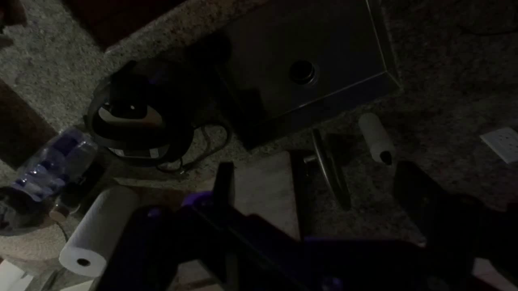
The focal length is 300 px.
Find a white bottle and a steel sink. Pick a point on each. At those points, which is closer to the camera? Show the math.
White bottle: at (374, 135), depth ≈ 83.2 cm
Steel sink: at (352, 95), depth ≈ 97.8 cm
Compare the depths: 83.2 < 97.8
Answer: white bottle
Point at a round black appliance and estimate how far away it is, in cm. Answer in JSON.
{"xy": [139, 121], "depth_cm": 68.2}
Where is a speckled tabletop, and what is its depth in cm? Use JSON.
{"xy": [44, 61], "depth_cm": 86.3}
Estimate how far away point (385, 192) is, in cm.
77.9
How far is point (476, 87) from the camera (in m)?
0.856
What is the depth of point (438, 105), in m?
0.893
